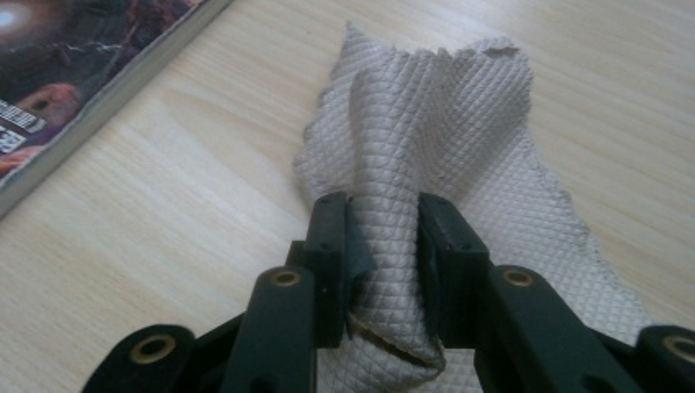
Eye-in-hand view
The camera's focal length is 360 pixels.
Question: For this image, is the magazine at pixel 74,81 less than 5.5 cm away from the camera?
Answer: no

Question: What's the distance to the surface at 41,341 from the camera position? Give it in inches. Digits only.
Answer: 4.0

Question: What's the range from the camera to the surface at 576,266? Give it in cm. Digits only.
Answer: 10.8

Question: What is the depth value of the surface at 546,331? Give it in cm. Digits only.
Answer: 5.3

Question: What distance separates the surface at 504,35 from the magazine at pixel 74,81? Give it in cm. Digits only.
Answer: 19.6

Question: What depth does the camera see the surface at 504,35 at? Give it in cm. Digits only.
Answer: 18.3

